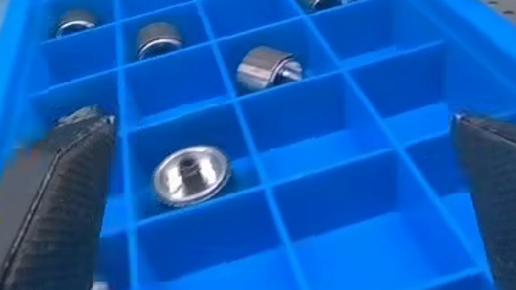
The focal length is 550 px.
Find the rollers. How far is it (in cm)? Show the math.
Position in the image: (192, 172)
Opposite edges: (153, 184), (230, 166)
Size in pixels = sqrt((230 - 153)**2 + (184 - 166)**2) = 79 px
Actual size ~ 3.4 cm
Depth = focal length * actual size / size in pixels = 550 * 3.4 / 79 = 23.7 cm
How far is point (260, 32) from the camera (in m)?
0.291
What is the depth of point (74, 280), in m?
0.080
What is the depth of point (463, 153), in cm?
10.1
